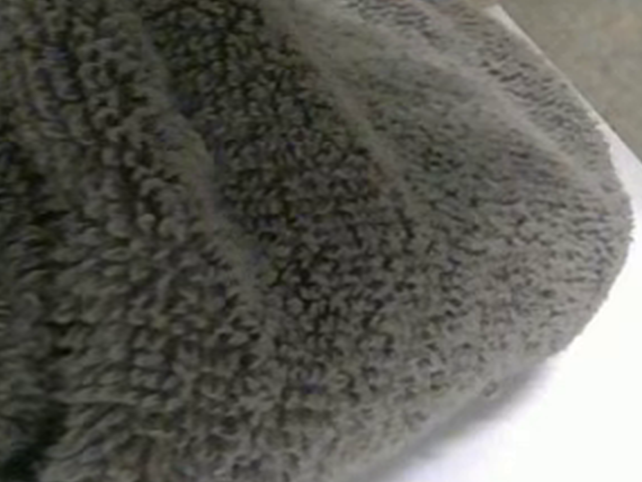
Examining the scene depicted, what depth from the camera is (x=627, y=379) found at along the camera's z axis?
1.003ft

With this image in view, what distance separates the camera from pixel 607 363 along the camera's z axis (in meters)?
0.304

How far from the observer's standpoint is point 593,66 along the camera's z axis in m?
0.777

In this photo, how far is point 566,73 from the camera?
0.792m

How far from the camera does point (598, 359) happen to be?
11.84 inches

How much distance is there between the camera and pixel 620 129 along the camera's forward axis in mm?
750
